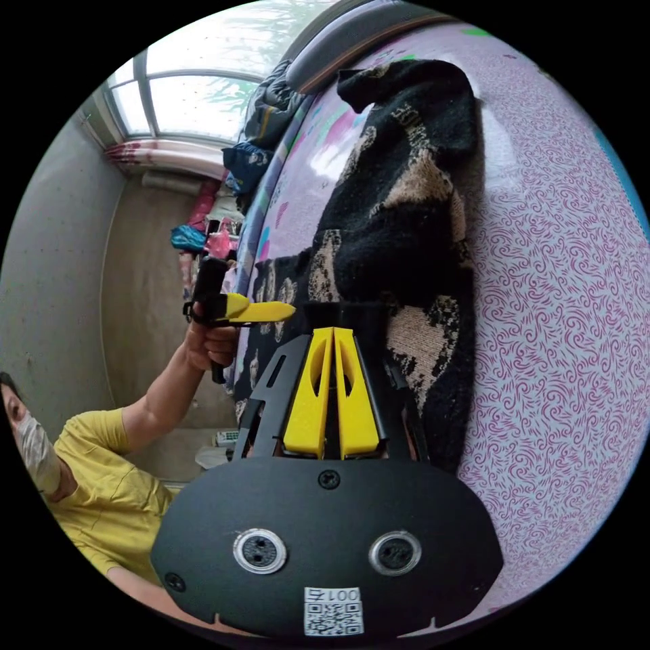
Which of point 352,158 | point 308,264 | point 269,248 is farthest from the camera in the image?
point 269,248

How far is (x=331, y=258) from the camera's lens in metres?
0.245

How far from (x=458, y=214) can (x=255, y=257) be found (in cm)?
93.8

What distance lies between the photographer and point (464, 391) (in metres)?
0.104

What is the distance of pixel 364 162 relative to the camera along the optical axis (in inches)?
7.84

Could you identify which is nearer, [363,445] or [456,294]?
[363,445]

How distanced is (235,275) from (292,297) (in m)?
0.842

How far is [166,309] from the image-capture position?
8.538 feet

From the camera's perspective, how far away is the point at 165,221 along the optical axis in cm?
220.8

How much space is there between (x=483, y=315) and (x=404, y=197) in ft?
0.335

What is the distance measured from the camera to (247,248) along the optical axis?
855 mm

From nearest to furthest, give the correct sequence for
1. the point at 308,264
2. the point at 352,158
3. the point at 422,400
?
the point at 422,400
the point at 352,158
the point at 308,264

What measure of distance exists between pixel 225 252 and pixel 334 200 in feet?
5.182

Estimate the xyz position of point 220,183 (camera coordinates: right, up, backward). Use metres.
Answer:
(-1.504, 2.134, -2.063)

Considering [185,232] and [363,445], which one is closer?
[363,445]

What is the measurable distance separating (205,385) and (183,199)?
3.280m

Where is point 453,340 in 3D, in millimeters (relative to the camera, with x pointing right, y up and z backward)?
(94, -8, -118)

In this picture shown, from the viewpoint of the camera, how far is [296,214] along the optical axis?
438mm

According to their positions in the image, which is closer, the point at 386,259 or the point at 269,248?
the point at 386,259

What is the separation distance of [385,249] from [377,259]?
0.013m

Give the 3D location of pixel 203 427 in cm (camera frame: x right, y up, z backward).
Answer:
(-246.4, -200.9, -317.8)

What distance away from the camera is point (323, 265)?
262mm

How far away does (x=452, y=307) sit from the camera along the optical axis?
0.401ft
